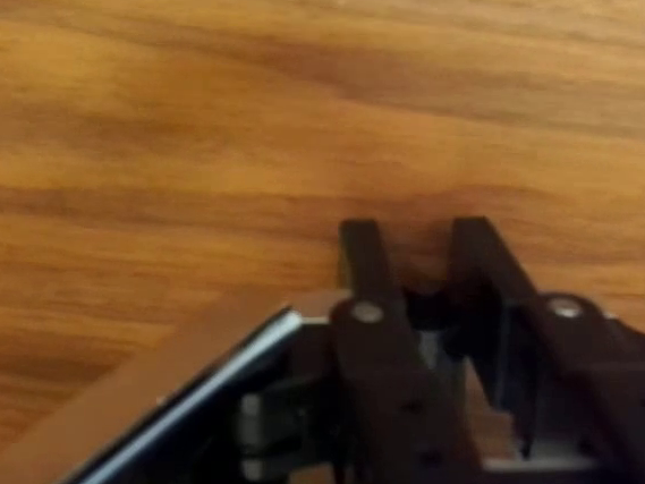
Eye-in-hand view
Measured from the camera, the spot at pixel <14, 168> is 18.8 cm away.
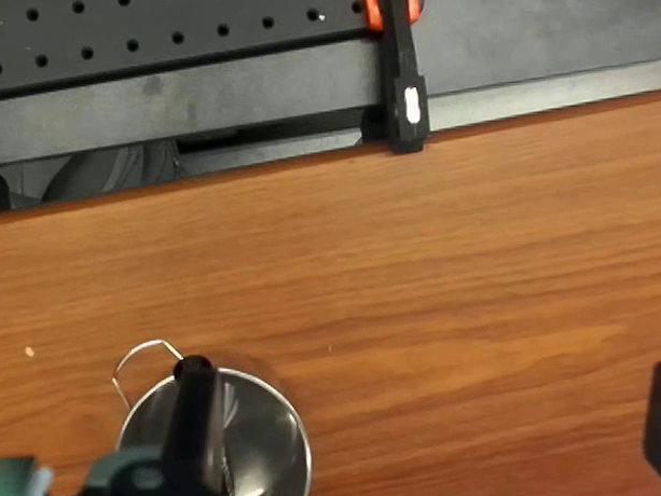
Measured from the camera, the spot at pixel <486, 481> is 46.5 cm away.
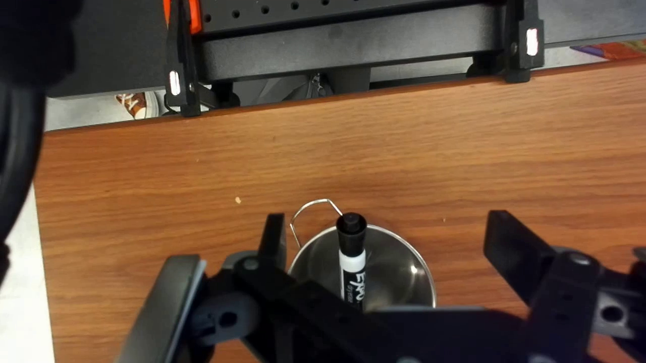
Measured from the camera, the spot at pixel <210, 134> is 32.5 cm away.
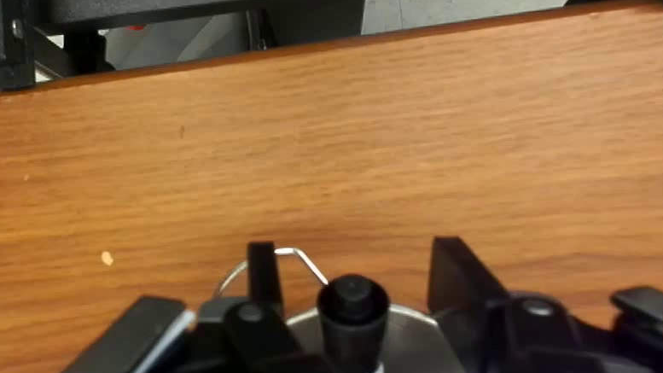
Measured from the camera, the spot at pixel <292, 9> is 29.1 cm away.
